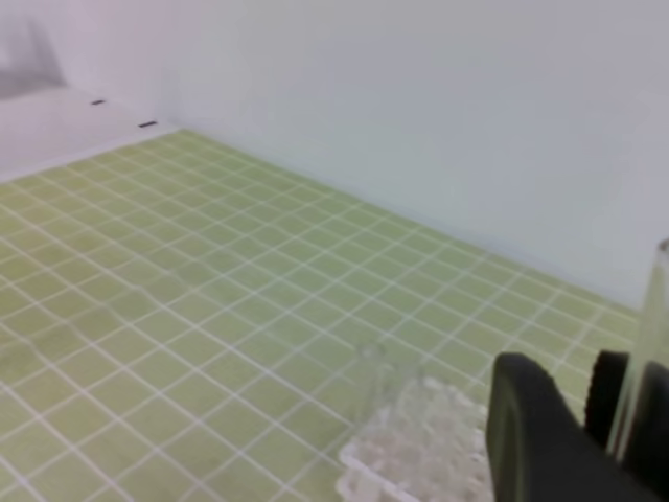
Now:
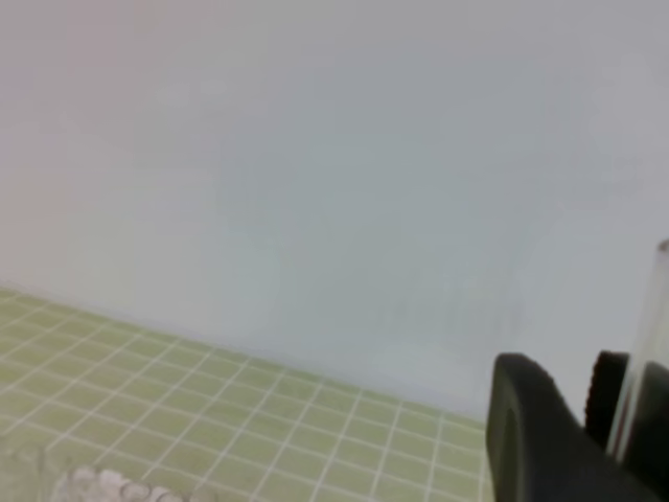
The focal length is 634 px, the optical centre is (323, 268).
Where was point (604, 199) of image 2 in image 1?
out of view
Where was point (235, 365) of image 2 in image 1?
[549, 289]
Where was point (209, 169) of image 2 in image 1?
[553, 71]
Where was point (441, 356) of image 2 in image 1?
out of view
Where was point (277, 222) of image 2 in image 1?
[627, 135]
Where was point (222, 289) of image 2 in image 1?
[544, 205]
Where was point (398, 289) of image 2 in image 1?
out of view
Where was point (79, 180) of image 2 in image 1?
[407, 80]
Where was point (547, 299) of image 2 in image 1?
out of view
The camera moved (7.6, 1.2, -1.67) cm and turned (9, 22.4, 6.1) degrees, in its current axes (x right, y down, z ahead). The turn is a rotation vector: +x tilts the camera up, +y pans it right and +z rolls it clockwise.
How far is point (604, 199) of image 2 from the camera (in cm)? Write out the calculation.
Same point in image 1: out of view, so can't triangulate
Depth by eye ≈ 61.5 cm
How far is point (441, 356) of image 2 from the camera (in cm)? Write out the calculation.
Same point in image 1: out of view, so can't triangulate
Depth by eye ≈ 72.1 cm
